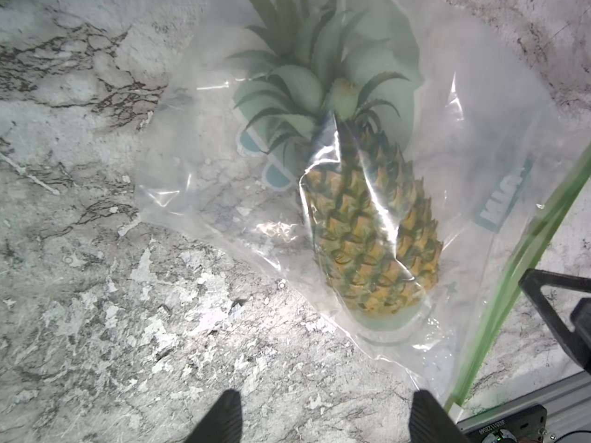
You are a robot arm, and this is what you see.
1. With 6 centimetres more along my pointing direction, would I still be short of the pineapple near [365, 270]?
Yes
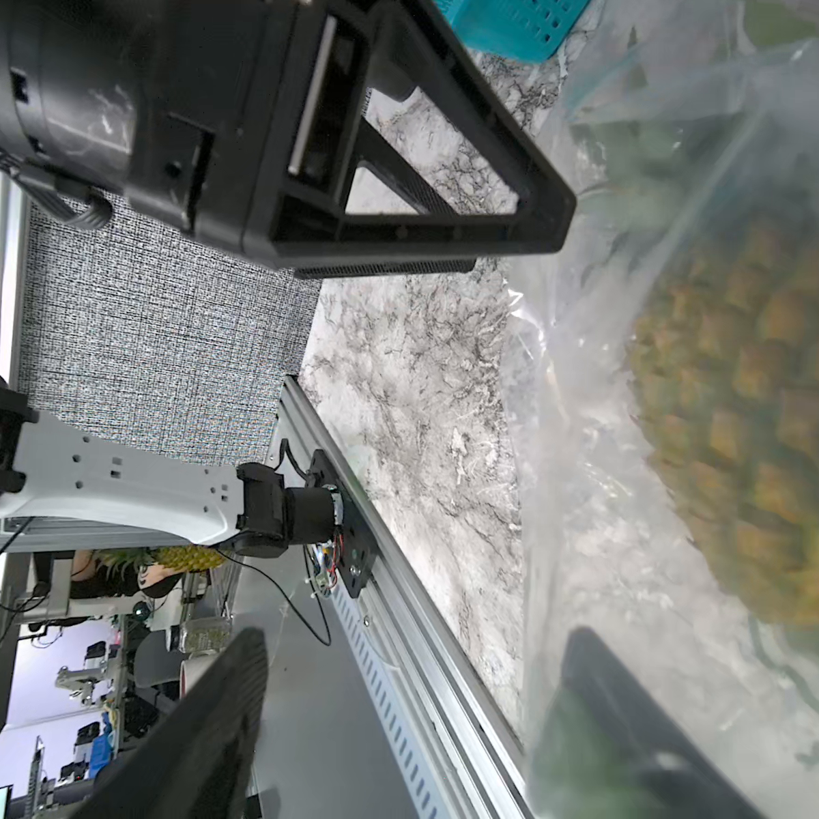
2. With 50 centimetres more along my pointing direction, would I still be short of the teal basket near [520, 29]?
No
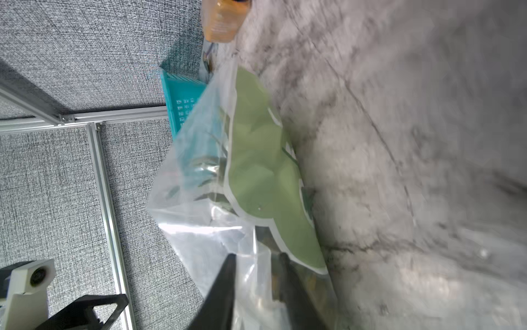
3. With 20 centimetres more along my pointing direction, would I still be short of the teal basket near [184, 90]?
Yes
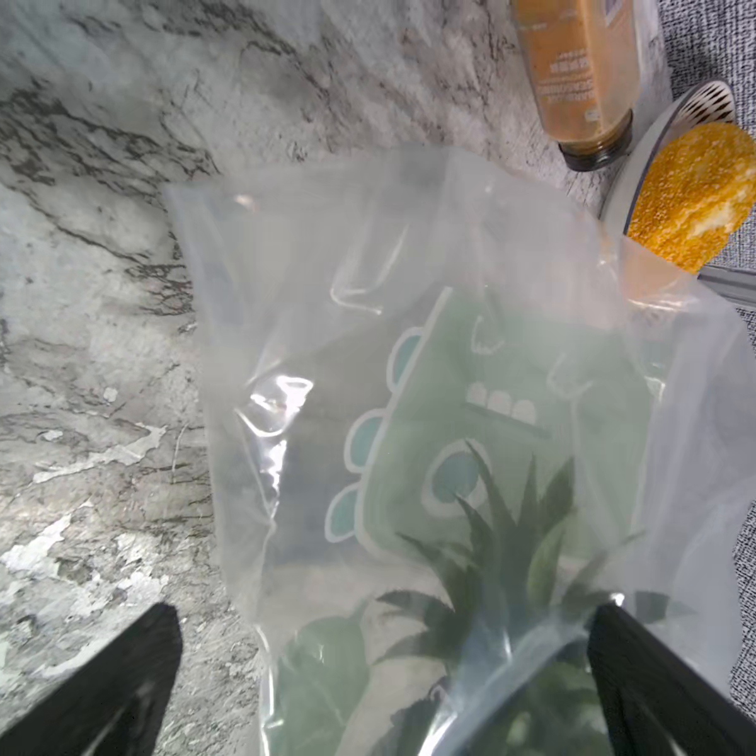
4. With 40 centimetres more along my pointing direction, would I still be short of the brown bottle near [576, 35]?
No
